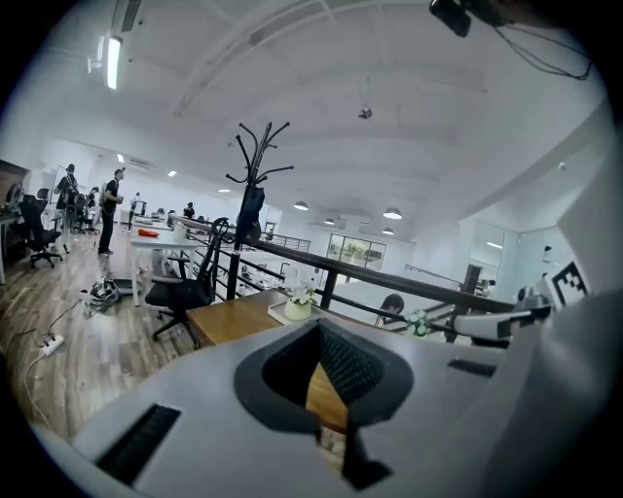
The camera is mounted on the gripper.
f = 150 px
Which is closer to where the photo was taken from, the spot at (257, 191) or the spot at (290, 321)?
spot at (290, 321)

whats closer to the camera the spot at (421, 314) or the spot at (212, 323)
spot at (212, 323)

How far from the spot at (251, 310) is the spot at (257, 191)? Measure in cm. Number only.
58.3

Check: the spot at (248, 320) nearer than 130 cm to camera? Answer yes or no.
yes

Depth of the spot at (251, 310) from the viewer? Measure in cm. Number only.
62.7

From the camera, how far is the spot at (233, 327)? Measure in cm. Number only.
47.9

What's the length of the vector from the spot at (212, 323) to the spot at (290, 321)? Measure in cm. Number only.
31.3

